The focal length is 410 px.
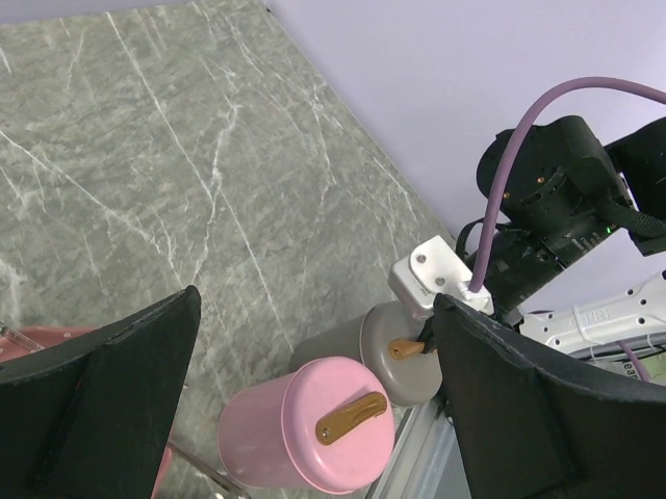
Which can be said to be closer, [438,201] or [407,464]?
[407,464]

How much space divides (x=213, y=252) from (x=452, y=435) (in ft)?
1.481

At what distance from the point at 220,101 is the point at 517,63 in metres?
0.495

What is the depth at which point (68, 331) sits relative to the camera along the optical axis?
36.4 centimetres

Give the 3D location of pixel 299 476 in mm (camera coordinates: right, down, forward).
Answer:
(-25, 176, 316)

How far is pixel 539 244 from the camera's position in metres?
0.304

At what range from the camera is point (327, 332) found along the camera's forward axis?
47.5 centimetres

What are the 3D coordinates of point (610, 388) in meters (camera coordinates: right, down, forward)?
(0.045, 0.022, 0.065)

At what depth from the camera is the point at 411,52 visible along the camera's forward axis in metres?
0.754

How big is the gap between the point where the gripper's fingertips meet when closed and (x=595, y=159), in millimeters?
195

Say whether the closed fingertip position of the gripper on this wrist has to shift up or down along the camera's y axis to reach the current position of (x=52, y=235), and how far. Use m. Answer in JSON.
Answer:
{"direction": "up", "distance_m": 0.035}

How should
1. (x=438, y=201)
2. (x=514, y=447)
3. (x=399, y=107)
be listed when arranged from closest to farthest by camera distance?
(x=514, y=447), (x=399, y=107), (x=438, y=201)

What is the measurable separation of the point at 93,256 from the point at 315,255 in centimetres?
29.2

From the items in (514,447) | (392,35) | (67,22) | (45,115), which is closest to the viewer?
(514,447)

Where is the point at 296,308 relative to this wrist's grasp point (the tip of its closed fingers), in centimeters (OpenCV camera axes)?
(-4.2, 5.8, 39.9)

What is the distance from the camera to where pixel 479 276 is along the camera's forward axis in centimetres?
25.8

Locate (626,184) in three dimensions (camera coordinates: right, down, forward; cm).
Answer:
(20.6, -4.7, 28.1)

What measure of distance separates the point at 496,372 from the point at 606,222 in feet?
0.833

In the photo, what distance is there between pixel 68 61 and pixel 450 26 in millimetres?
589

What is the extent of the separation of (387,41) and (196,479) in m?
0.761

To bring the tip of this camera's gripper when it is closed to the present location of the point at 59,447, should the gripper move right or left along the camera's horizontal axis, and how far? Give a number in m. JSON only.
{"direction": "left", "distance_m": 0.045}

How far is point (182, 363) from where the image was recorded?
0.441 ft

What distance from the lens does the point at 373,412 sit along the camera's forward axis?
0.341 metres

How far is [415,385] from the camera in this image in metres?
0.396

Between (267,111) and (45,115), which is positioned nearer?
(45,115)

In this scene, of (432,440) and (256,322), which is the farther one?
(432,440)

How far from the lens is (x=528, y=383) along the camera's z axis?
0.076 m
